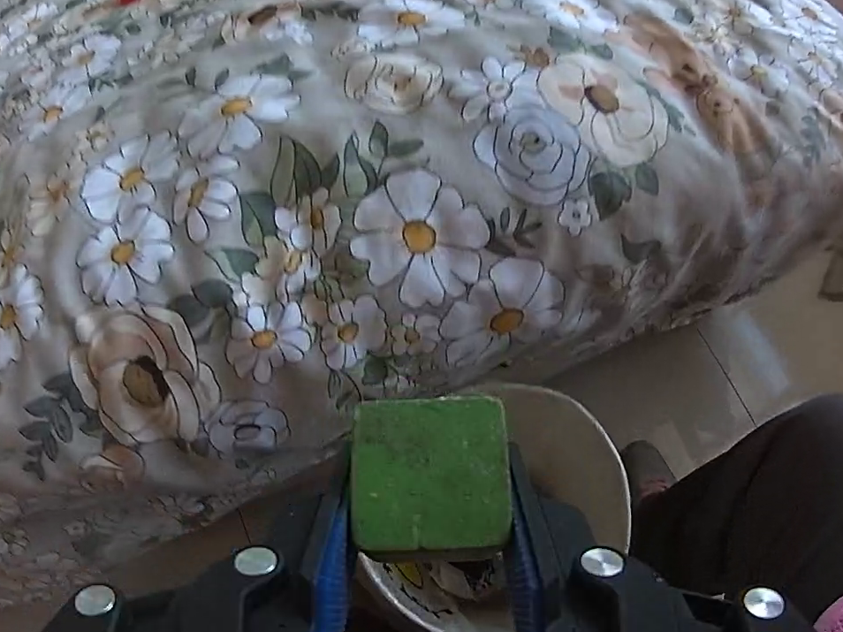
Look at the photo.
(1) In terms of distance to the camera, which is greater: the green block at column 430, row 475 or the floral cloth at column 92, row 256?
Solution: floral cloth
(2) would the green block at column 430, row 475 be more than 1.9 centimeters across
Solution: yes
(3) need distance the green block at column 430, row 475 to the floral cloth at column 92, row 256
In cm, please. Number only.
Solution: 27.6
